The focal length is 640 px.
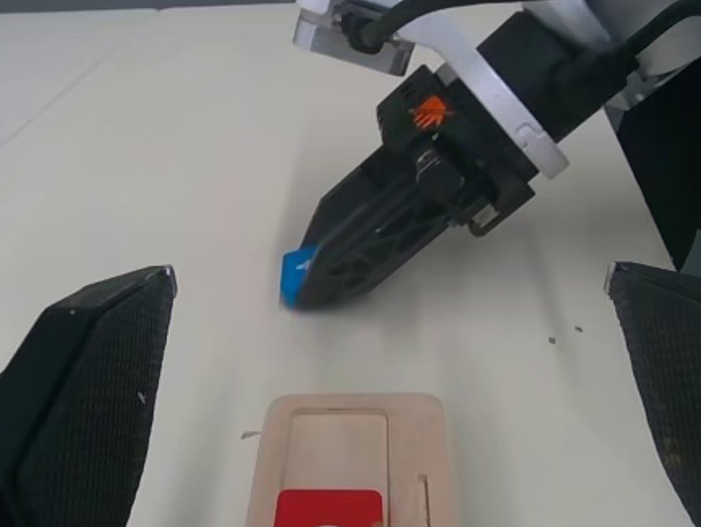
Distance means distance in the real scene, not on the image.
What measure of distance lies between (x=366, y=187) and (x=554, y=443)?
0.115 metres

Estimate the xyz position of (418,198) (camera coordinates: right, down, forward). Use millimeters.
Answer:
(25, -24, 234)

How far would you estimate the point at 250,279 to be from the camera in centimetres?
29.1

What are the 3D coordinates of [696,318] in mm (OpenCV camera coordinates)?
(43, 7, 80)

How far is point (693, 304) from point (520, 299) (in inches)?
7.31

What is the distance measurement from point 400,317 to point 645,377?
0.168 meters

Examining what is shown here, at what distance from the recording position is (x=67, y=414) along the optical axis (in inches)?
2.61

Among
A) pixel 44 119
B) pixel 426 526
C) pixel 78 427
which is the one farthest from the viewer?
pixel 44 119

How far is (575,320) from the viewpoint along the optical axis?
253 mm

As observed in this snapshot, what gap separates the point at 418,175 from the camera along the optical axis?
0.228 metres

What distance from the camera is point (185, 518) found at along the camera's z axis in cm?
19.8

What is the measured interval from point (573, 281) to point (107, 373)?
9.11 inches

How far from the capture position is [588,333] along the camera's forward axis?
0.813ft

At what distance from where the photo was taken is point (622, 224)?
0.995 ft

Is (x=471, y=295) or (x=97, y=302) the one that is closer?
(x=97, y=302)

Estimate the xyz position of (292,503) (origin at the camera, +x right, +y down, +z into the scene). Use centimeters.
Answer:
(-1.6, 6.7, 18.1)

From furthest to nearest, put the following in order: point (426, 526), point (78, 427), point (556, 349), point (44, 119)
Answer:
point (44, 119) > point (556, 349) > point (426, 526) > point (78, 427)

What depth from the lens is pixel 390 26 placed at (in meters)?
0.198

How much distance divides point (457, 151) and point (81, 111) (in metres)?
0.344

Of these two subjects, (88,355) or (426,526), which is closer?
(88,355)

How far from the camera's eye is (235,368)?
0.249 meters

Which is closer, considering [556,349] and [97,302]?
[97,302]
